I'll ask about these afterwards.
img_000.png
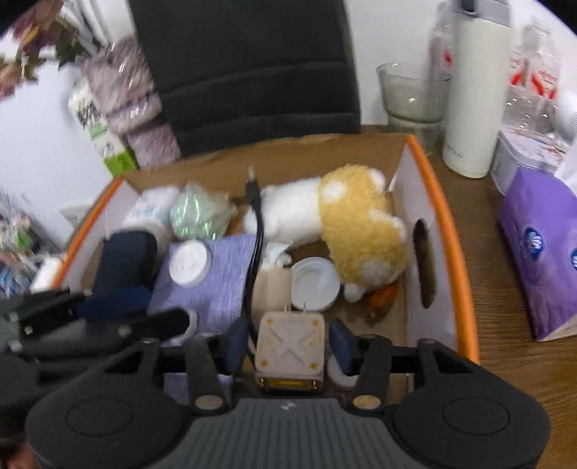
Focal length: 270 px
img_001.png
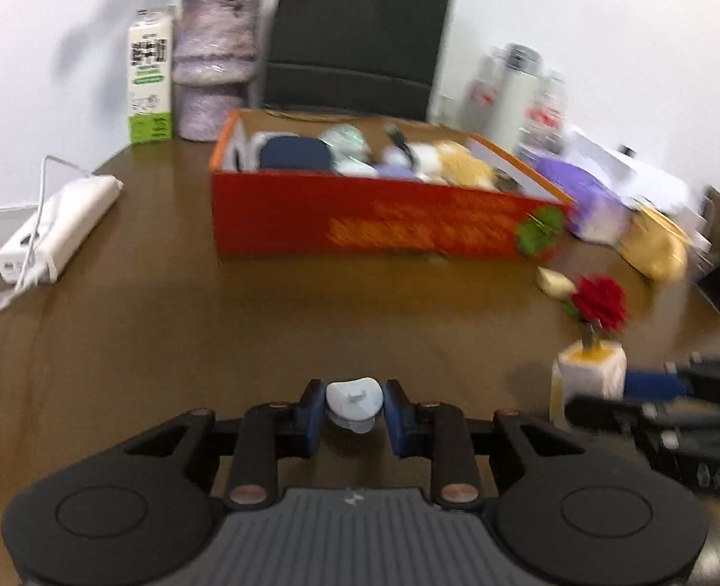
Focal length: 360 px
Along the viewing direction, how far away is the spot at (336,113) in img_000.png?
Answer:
0.259 m.
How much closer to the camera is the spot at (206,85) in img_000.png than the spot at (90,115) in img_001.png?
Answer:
0.233 m.
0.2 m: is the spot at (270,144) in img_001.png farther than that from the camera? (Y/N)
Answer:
Y.
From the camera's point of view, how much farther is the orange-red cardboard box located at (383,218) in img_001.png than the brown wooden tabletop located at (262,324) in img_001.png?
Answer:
0.050 m.
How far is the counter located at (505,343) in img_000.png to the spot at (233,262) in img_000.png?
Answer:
0.220 m.
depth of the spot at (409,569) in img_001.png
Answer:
0.041 m.
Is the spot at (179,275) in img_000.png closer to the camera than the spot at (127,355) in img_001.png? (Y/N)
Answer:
N.
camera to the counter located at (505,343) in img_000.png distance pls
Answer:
0.145 m.
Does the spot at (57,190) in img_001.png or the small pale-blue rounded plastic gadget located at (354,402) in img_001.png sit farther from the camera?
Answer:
The spot at (57,190) in img_001.png.
